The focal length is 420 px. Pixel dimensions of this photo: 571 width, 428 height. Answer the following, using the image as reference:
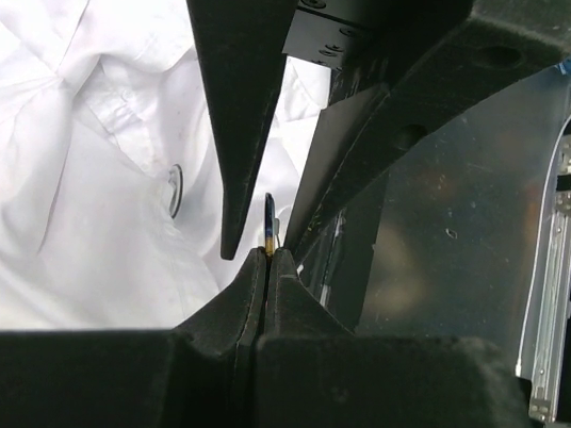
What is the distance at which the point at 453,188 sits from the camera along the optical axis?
59.5 cm

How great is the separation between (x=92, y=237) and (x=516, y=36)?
27.4cm

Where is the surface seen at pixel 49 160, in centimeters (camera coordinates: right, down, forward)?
(-15.8, -3.6, 27.9)

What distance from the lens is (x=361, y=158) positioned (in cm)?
11.2

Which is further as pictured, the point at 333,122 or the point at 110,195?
the point at 110,195

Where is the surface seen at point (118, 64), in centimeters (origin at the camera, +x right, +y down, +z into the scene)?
(-14.6, -13.1, 36.1)

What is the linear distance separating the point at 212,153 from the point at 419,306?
1.183ft

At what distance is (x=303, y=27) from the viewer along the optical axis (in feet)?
0.39

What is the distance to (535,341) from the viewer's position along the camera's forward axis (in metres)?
0.68

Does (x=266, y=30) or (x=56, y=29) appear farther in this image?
(x=56, y=29)

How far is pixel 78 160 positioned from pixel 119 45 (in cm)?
10.8

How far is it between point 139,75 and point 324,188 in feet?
1.00

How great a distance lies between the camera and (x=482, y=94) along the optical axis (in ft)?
0.28

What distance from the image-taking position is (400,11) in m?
0.09

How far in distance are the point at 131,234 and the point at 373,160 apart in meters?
0.20

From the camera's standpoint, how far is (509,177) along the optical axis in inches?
26.07

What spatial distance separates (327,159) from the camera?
0.430ft

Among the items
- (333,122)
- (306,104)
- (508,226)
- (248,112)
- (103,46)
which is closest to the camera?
(248,112)

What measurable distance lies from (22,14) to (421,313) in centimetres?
53.6

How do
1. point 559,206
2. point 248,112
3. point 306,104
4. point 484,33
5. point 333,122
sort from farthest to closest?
point 559,206 → point 306,104 → point 333,122 → point 248,112 → point 484,33

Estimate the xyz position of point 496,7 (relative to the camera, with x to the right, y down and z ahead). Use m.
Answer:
(0.033, -0.033, 0.064)

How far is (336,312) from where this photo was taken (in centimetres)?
48.5

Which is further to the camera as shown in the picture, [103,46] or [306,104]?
[306,104]
